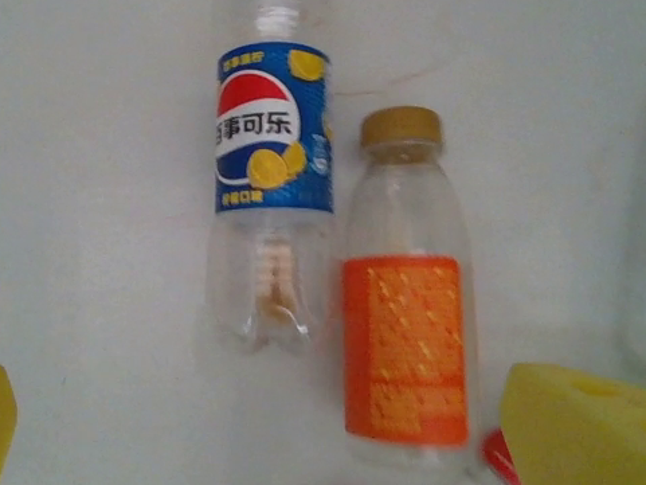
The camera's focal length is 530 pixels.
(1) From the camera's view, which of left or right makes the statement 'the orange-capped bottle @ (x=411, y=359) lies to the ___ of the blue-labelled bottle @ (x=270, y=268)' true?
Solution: Right.
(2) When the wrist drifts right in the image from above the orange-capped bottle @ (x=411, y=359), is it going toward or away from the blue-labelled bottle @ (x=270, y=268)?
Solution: Away from.
